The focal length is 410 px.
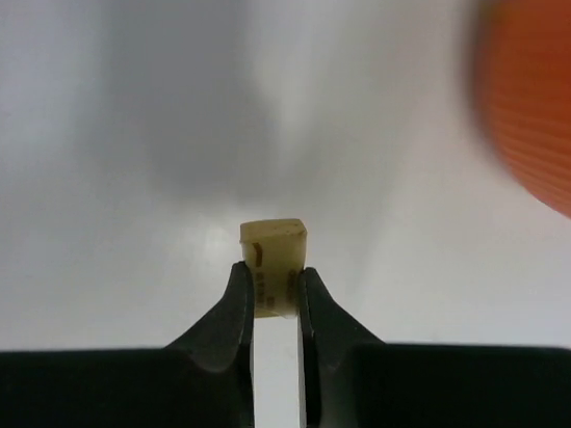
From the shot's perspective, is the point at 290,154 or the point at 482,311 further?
the point at 482,311

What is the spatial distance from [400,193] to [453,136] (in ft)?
0.123

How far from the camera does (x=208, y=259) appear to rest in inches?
7.90

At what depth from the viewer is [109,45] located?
0.160 m

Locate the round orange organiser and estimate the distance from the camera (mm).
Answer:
(560, 107), 141 mm

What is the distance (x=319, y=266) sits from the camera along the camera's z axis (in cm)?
21.2

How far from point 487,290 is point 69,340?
0.755ft

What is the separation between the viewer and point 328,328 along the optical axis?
0.289 feet

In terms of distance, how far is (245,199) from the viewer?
0.632 ft

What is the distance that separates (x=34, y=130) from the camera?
0.546 ft

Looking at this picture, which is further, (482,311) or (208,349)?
(482,311)

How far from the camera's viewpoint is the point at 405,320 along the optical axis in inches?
9.27

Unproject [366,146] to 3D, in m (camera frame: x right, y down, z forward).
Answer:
(0.038, -0.032, 0.194)

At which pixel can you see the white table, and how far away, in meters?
(103,274), 0.194 meters

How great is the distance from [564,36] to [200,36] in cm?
13.2

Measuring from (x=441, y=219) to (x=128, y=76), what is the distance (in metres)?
0.165

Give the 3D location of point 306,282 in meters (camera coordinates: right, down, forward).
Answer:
(0.006, 0.021, 0.124)

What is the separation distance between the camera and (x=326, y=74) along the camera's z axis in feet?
0.585

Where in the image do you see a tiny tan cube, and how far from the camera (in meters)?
(274, 247), 0.131 meters

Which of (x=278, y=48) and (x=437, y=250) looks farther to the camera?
(x=437, y=250)
